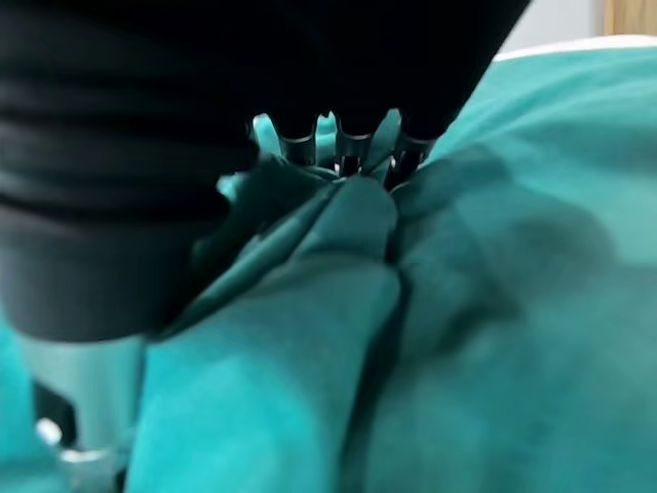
[request] How far is pixel column 119, row 394 from me, looking through this camera? Reply in plain English.
[reply] It's roughly 3.1 in from the lens.
[request] Looking at this photo, what's the depth of pixel column 87, row 361? Reply in plain English.
[reply] About 3.0 in from the camera.
[request] What is the distance between the camera and pixel column 302, row 428? Reply in plain English.
[reply] Depth: 2.7 in.
[request] am i right that pixel column 384, row 429 is further from camera than pixel column 126, row 68
True or false?
[reply] true
[request] Work out how far pixel column 259, row 403 is from the camera's viewpoint. Reply in plain English.
[reply] 2.8 in or so.
[request] Does pixel column 171, row 265 sit beyond the 6 in mark from the camera? True or false?
[reply] false
[request] How much is the distance from pixel column 259, row 403 to pixel column 119, row 394? Reply in plain English.
[reply] roughly 1.4 in
